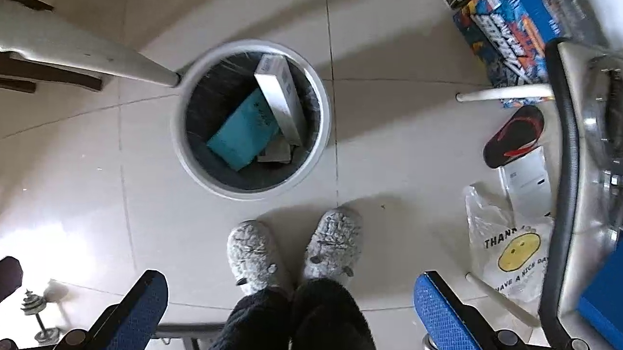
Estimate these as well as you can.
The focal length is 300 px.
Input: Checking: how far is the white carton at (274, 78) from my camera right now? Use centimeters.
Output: 42.4 centimetres
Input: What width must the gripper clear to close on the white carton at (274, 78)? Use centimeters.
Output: 5.2 centimetres
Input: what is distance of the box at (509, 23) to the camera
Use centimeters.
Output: 42.8 centimetres
